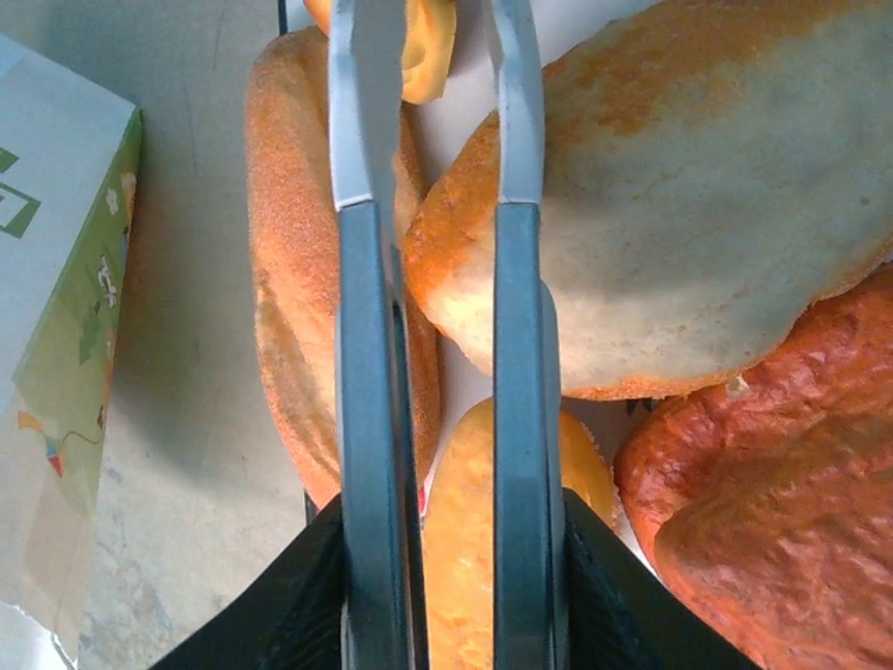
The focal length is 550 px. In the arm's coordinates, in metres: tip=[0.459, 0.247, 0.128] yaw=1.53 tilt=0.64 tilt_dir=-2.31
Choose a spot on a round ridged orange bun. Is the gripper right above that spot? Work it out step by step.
Round ridged orange bun: pixel (456, 536)
Going straight down, the gripper lands at: (455, 518)
Error right in the image ≈ -0.034 m
Error up in the image ≈ -0.035 m
Image right, in the arm's axes = (cos(yaw), sin(yaw)) = (cos(1.53), sin(1.53)) = (0.041, 0.999)
Image up, in the arm's axes = (-sin(yaw), cos(yaw)) = (-0.999, 0.041)
Move = error right · image right + error up · image up = -0.034 · (0.041, 0.999) + (-0.035) · (-0.999, 0.041) = (0.034, -0.035) m
Target = tip + move = (0.459, 0.247) + (0.034, -0.035) = (0.493, 0.212) m
Length of the move = √(0.034² + (-0.035)²) = 0.049 m
Lined up (within 0.02 m)? 0.049 ≥ 0.02, so no
